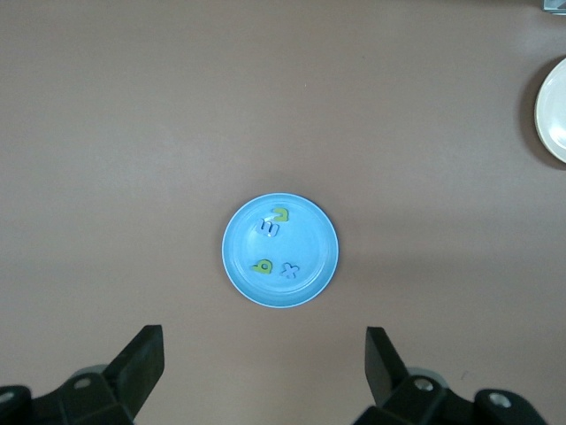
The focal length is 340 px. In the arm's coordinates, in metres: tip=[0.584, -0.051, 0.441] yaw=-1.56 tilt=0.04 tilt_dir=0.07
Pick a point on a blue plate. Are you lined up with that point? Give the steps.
Blue plate: at (279, 243)
Spot straight below the gripper: (281, 240)
Offset right in the picture ≈ -0.003 m
Offset up in the picture ≈ -0.006 m
Picture right, in the arm's axes = (cos(yaw), sin(yaw)) = (cos(-1.56), sin(-1.56)) = (0.011, -1.000)
Picture up, in the arm's axes = (-sin(yaw), cos(yaw)) = (1.000, 0.011)
Move = offset right × picture right + offset up × picture up = -0.003 × (0.011, -1.000) + (-0.006) × (1.000, 0.011) = (-0.006, 0.003) m
New position = tip + move = (0.584, -0.051) + (-0.006, 0.003) = (0.578, -0.048) m
Length of the move = √((-0.006)² + 0.003²) = 0.007 m
Lined up (within 0.02 m)? 0.007 < 0.02, so yes
